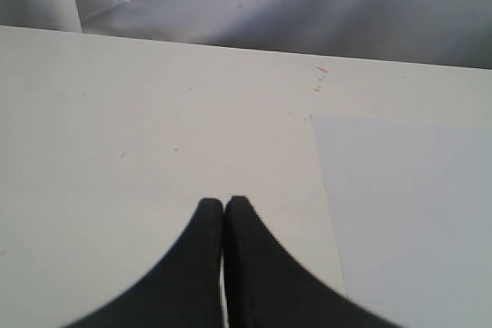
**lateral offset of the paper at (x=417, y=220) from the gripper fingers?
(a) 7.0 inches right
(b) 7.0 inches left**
(a) 7.0 inches right

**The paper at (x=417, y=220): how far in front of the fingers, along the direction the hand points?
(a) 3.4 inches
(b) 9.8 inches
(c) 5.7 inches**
(b) 9.8 inches

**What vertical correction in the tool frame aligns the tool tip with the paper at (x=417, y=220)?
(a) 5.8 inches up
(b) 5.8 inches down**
(b) 5.8 inches down

